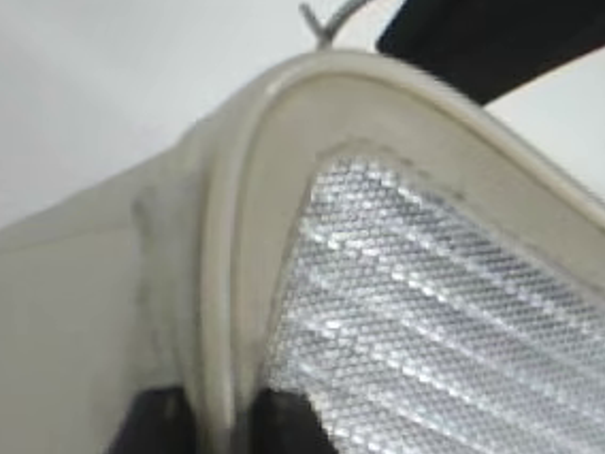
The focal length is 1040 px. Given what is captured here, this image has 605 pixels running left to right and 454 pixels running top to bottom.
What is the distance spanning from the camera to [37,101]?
0.270 metres

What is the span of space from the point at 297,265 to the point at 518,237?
43mm

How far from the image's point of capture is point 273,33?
324 mm

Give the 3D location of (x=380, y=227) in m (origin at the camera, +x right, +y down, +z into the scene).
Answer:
(0.010, 0.000, 0.136)

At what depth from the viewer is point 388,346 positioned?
13.5 centimetres

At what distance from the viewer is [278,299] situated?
4.82 inches

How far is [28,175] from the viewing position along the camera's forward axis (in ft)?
0.870

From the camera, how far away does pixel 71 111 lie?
27.6cm

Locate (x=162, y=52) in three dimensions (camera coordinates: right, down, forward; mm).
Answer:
(-40, -50, 297)

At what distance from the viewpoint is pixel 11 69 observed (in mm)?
267

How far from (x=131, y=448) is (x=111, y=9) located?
0.681 feet

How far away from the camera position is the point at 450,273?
0.144 metres

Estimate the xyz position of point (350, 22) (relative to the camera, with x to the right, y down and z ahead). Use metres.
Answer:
(0.016, -0.067, 0.346)

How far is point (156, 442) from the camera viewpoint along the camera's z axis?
10.2cm

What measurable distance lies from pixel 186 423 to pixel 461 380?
0.048 meters
